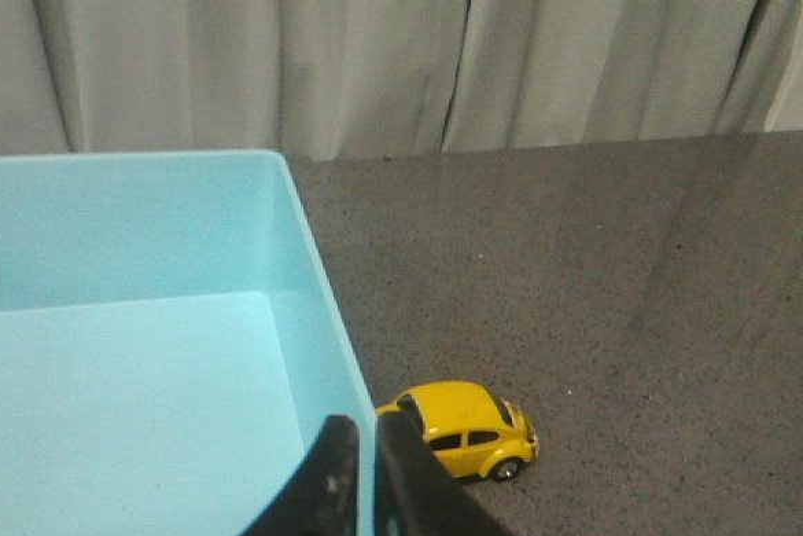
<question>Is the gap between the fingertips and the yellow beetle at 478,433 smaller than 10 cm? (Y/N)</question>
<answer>N.</answer>
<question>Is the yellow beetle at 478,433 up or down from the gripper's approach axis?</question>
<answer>Down.</answer>
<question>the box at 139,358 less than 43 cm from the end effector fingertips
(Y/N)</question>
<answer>Y.</answer>
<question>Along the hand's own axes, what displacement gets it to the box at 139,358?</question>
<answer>Left by 13.3 cm, down by 10.5 cm, forward by 28.0 cm.</answer>
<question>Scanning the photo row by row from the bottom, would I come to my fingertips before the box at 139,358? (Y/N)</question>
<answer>Y.</answer>
